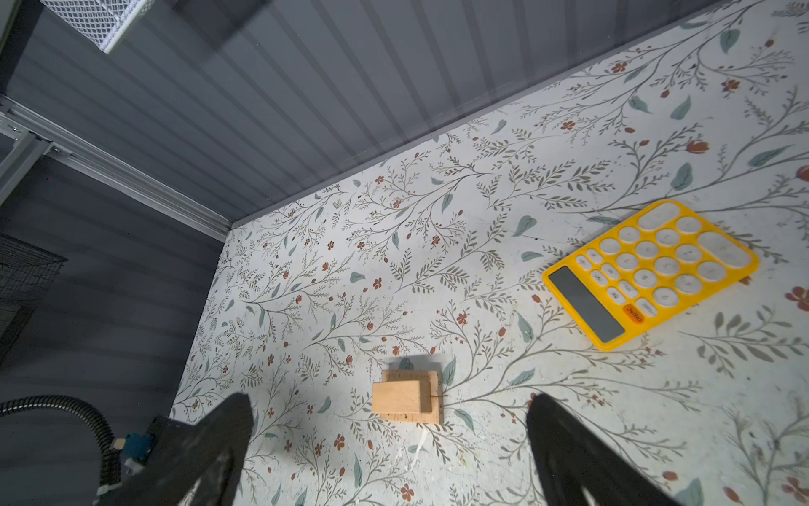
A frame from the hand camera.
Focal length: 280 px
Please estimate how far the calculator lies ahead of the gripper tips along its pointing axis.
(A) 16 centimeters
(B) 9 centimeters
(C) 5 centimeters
(A) 16 centimeters
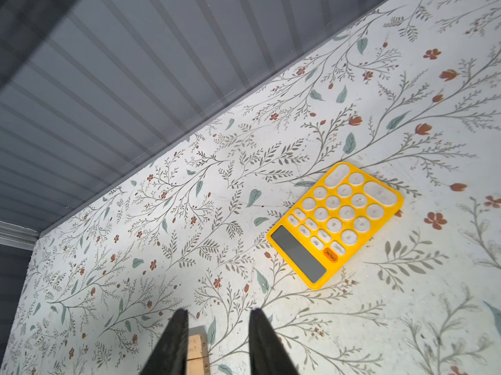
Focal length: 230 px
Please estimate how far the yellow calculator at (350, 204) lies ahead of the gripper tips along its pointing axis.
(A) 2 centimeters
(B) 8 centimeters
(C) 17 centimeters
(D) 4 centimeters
(C) 17 centimeters
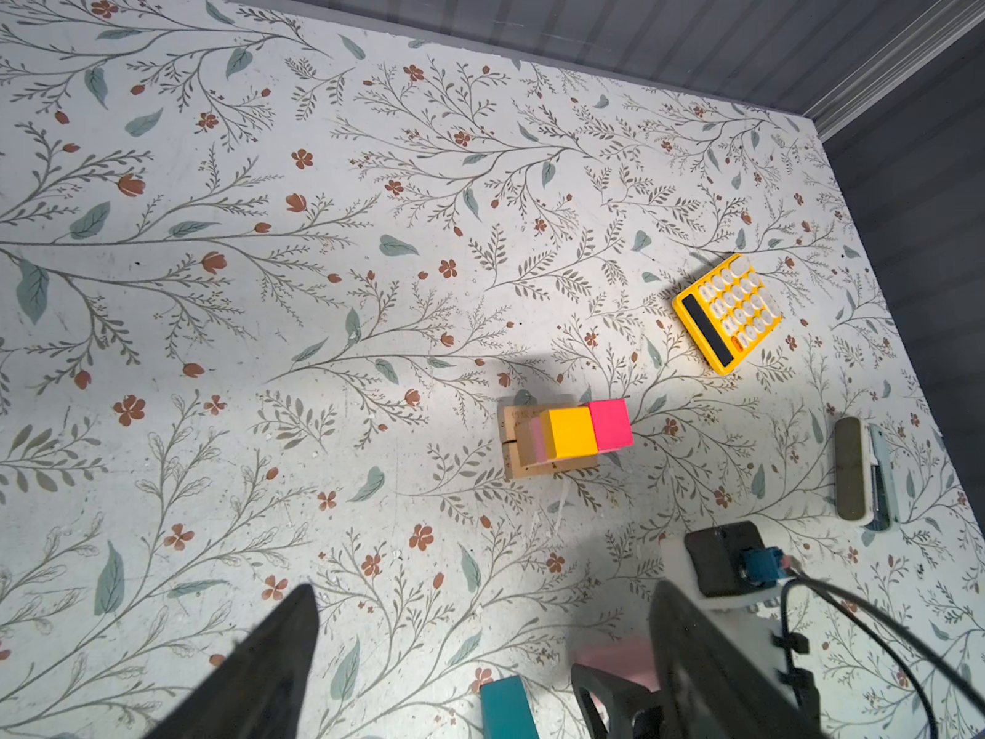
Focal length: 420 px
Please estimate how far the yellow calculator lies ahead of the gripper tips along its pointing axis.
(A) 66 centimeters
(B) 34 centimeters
(B) 34 centimeters
